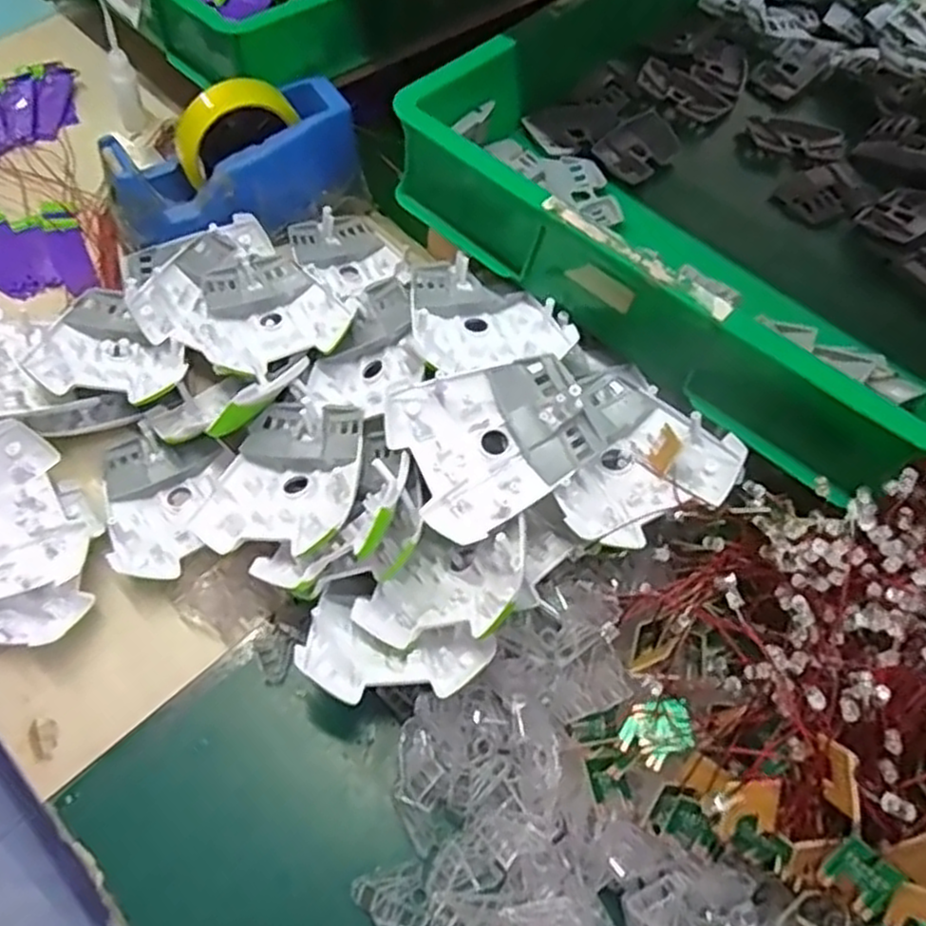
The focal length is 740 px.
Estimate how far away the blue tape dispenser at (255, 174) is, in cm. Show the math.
Edge pixels: (112, 206), (356, 134)
Physical size ≈ 20.0 cm
Size in the image = sqrt((356 - 112)^2 + (206 - 134)^2) = 254 px
Depth = focal length * physical size / size in the image = 740 * 20.0 / 254 = 58.3 cm
